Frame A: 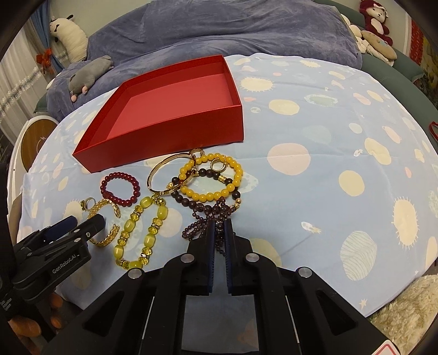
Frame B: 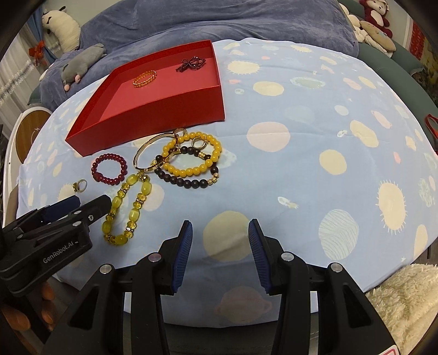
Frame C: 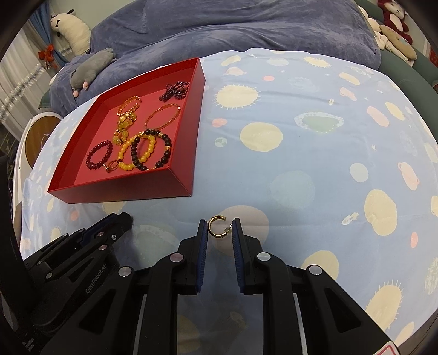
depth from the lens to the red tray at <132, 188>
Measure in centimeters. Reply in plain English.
Roughly 14.7 cm.
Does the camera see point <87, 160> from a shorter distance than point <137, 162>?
No
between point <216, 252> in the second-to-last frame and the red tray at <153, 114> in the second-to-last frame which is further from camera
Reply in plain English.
The red tray at <153, 114> in the second-to-last frame.
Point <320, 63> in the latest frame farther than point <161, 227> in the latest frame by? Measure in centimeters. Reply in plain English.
About 9.8 cm further away.
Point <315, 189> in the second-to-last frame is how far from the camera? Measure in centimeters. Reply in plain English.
Looks like 14.5 cm.
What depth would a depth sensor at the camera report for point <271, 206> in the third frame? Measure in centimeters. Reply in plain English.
Roughly 14.3 cm.
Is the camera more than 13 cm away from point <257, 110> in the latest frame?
Yes
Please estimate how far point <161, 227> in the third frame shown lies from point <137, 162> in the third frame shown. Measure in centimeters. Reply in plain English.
About 8.5 cm.
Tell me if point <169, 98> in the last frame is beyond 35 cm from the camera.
No
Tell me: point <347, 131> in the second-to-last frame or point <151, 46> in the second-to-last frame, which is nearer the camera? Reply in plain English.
Point <347, 131> in the second-to-last frame.
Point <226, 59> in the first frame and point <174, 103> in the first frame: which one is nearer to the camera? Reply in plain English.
That would be point <174, 103> in the first frame.
